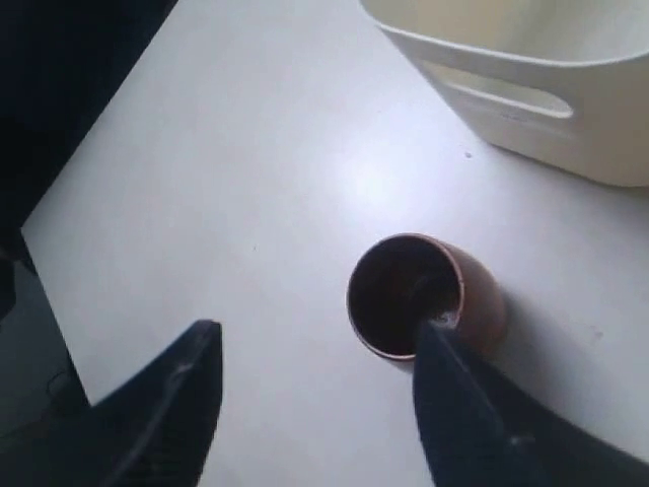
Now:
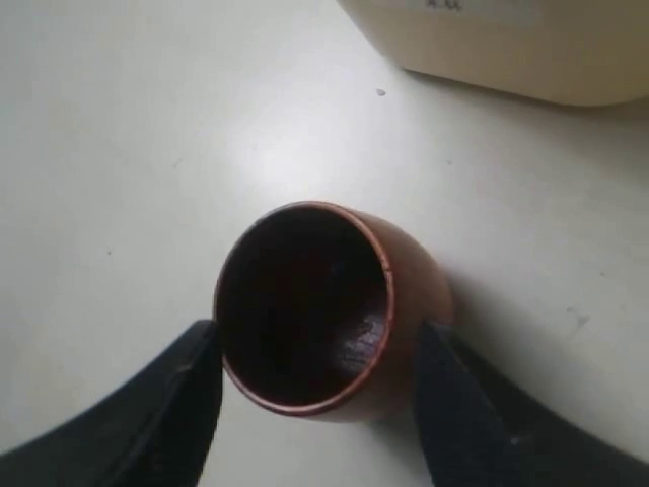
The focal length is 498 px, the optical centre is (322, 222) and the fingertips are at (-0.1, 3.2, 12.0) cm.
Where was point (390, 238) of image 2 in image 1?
[465, 263]
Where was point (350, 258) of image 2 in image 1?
[435, 274]
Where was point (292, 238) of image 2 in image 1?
[397, 256]
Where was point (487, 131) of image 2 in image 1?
[548, 195]
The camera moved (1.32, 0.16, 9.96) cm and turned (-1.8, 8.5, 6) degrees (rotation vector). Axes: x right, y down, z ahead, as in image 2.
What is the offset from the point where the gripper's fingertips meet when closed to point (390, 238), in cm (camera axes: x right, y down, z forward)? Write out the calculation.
In image 1: (465, 263)
Lens distortion: small
Corrected for the turn = (465, 263) rotated by (1.8, -8.5, -6) degrees = (390, 235)
Shift in y = 235 - 238 = -3 px, too small to triangulate
Depth ≈ 16.1 cm
Right of the camera = (x - centre x) * depth / focal length = (390 - 322) * 16.1 / 498 = 2.2 cm
Down from the camera = (y - centre y) * depth / focal length = (238 - 222) * 16.1 / 498 = 0.5 cm
Offset = (right, down, depth) - fingertips = (2.2, 0.5, 16.1) - (-0.1, 3.2, 12.0) = (2.3, -2.7, 4.1) cm
If I closed now, would that point be between the fingertips? no
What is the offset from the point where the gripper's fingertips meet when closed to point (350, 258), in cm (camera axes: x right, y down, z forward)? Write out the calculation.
In image 1: (435, 274)
Lens distortion: small, but the point shifts too little to triangulate reliably
Depth ≈ 20.9 cm
Right of the camera = (x - centre x) * depth / focal length = (350 - 322) * 20.9 / 498 = 1.2 cm
Down from the camera = (y - centre y) * depth / focal length = (258 - 222) * 20.9 / 498 = 1.5 cm
Offset = (right, down, depth) - fingertips = (1.2, 1.5, 20.9) - (-0.1, 3.2, 12.0) = (1.3, -1.7, 8.9) cm
If I closed now, would that point be between the fingertips? no
